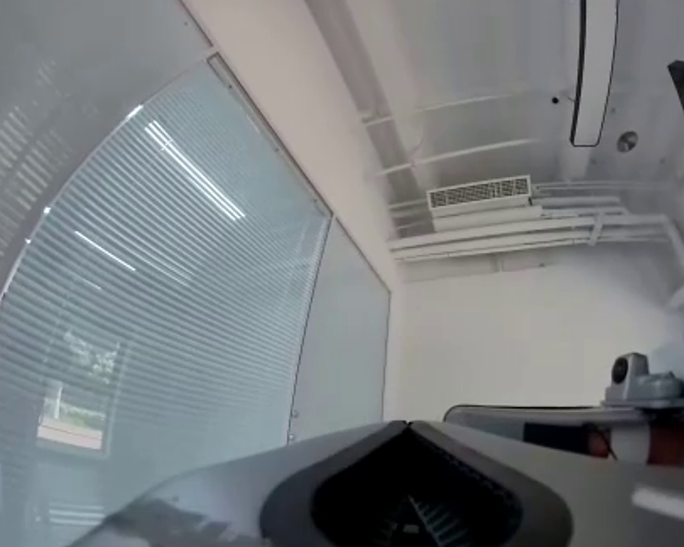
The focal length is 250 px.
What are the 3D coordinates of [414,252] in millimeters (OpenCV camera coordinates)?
(697, -211, 2392)

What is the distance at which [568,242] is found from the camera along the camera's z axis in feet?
6.49

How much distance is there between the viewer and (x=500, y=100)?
5.063ft

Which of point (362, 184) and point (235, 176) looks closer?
point (235, 176)

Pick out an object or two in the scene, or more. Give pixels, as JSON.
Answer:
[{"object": "blinds", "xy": [144, 345]}]

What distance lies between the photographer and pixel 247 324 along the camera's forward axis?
93.9 cm

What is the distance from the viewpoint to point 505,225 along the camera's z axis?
2.08 m

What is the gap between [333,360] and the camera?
144.4 centimetres

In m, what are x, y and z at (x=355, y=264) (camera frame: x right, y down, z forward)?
(0.093, -0.066, 1.803)

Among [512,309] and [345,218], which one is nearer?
[345,218]

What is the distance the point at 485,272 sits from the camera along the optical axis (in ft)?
8.05

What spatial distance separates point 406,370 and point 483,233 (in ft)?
4.97

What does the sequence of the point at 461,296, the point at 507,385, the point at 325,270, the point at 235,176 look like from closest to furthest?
the point at 235,176 → the point at 325,270 → the point at 507,385 → the point at 461,296

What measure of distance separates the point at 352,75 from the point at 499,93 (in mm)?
1137

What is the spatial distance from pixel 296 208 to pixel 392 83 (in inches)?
52.17

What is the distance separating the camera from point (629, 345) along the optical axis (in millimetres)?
1453

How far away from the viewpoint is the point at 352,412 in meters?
1.57

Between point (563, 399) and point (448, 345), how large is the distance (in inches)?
48.68
